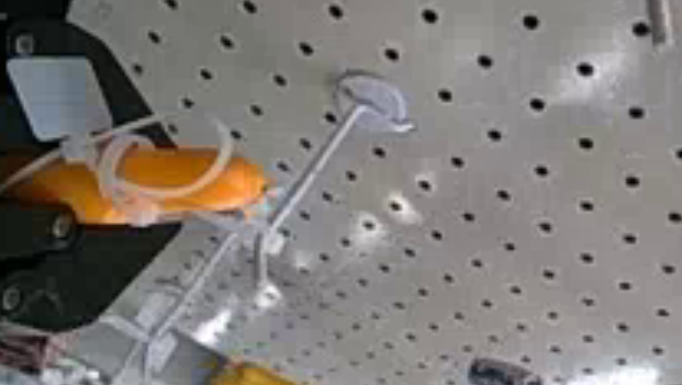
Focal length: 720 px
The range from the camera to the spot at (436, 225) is 0.383 m.
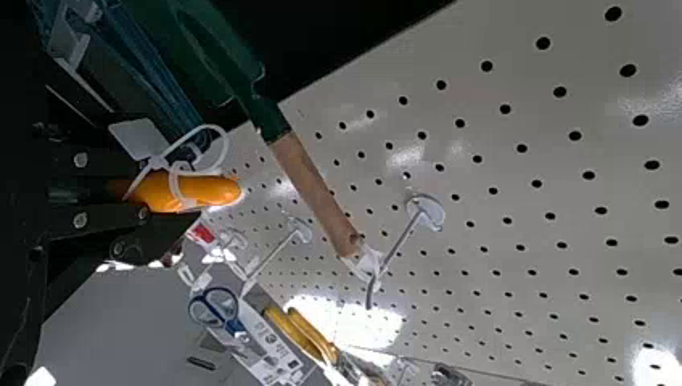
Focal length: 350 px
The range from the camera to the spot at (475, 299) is 0.340 m.
